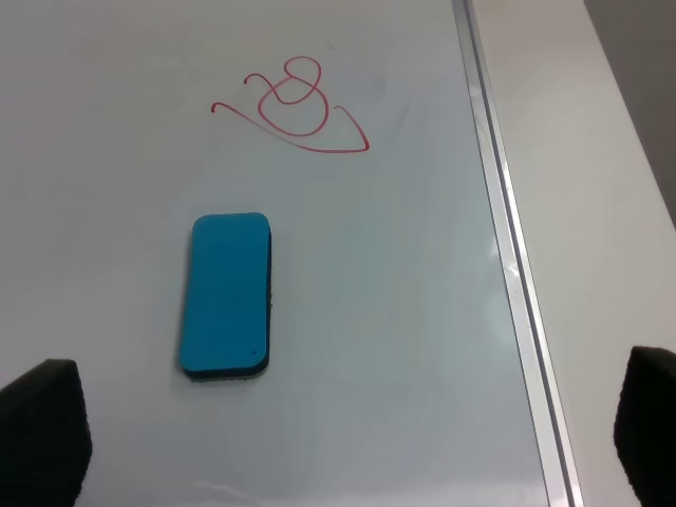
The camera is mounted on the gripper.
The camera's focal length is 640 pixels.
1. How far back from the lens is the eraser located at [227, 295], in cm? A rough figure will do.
Close to 45 centimetres.
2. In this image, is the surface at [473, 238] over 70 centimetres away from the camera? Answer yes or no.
no
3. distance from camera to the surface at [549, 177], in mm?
About 542 millimetres.
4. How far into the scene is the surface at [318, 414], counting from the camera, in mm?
407 millimetres from the camera.
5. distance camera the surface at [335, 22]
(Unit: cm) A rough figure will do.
Around 68 centimetres.
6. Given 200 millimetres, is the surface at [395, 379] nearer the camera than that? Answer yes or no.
no
